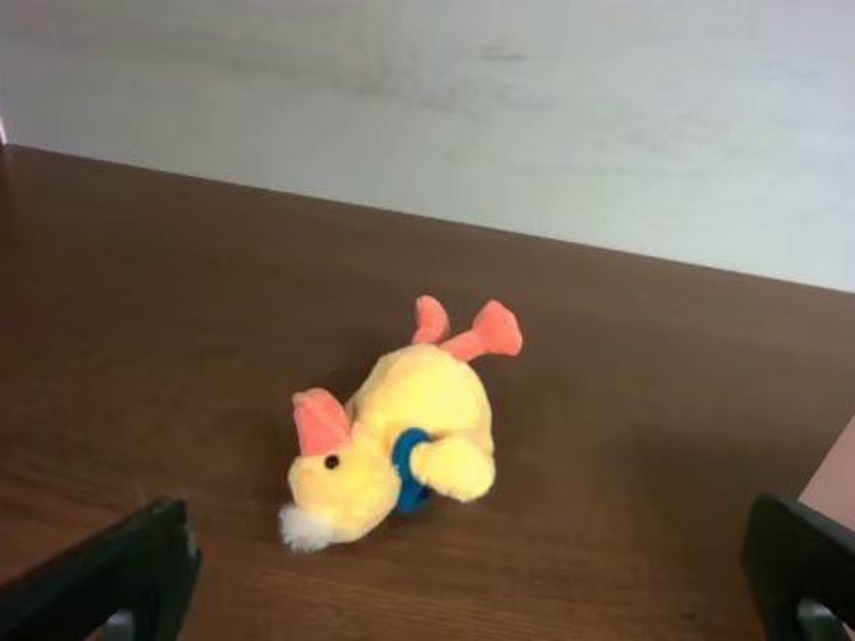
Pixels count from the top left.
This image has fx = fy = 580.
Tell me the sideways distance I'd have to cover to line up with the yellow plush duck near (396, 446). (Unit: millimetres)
Lining my fingers up with the yellow plush duck near (396, 446) takes a sideways move of 37 mm left.
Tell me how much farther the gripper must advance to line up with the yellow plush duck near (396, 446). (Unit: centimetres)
Ignoring sideways offset, the yellow plush duck near (396, 446) is ahead of the fingertips along the gripper's axis by 15 cm.
